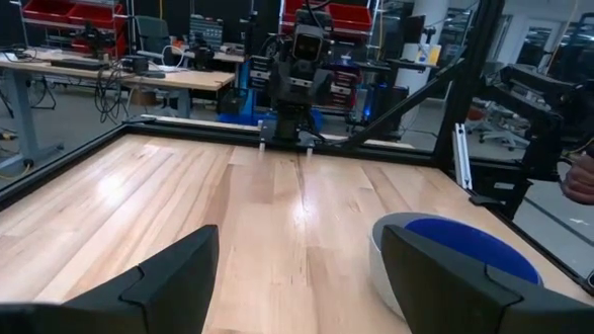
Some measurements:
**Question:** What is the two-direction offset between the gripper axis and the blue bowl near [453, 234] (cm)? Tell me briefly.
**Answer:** You'd move 19.3 centimetres right and 12.2 centimetres down.

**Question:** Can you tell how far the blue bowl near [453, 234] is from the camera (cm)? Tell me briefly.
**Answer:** It's roughly 36.8 centimetres from the lens.

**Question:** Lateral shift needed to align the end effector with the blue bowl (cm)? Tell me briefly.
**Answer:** Maybe 19.3 centimetres right.

